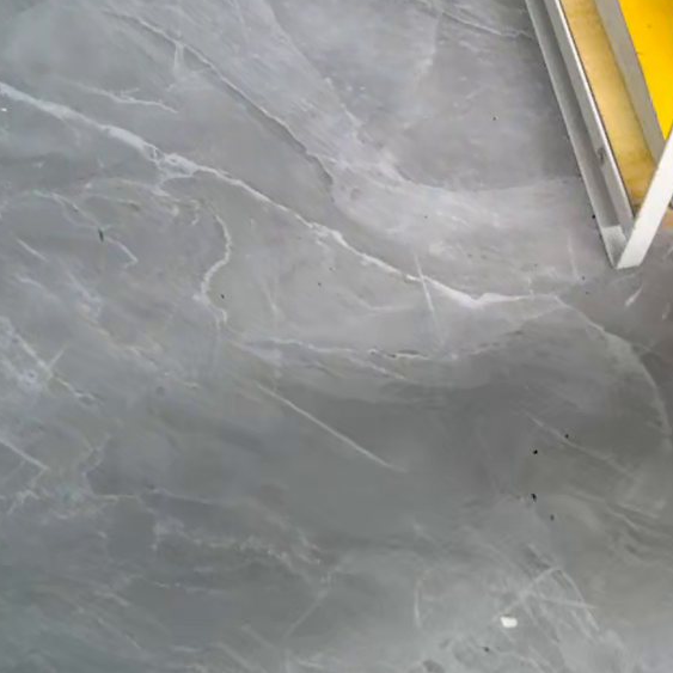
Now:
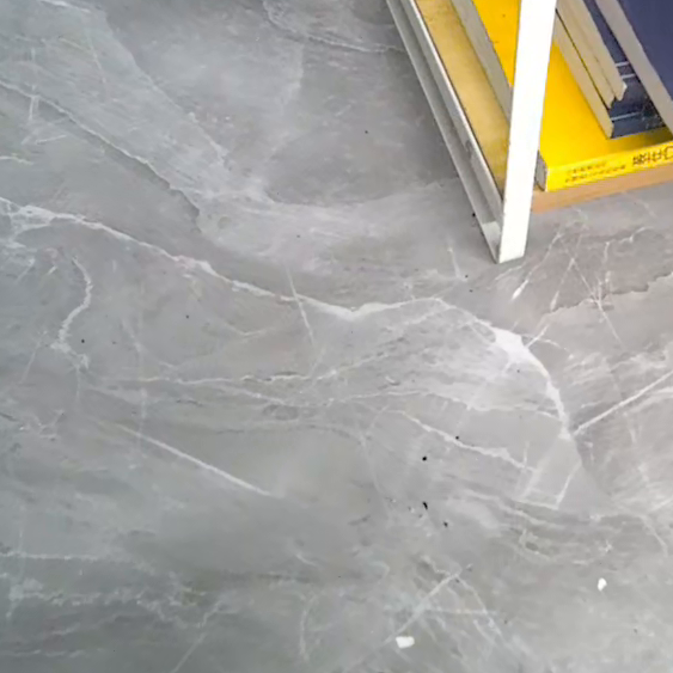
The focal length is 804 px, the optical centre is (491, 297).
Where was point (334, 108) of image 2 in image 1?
[464, 89]
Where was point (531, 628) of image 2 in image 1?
[624, 625]
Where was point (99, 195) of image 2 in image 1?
[240, 152]
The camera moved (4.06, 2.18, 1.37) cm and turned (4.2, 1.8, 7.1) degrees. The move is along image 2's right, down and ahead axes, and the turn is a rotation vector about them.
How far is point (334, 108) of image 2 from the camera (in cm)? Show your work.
In image 1: (464, 89)
Lens distortion: small, but non-square pixels can throw off triangulation
Estimated depth ~ 39.1 cm
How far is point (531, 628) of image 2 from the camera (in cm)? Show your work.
In image 1: (624, 625)
Lens distortion: small, but non-square pixels can throw off triangulation
Estimated depth ~ 26.8 cm
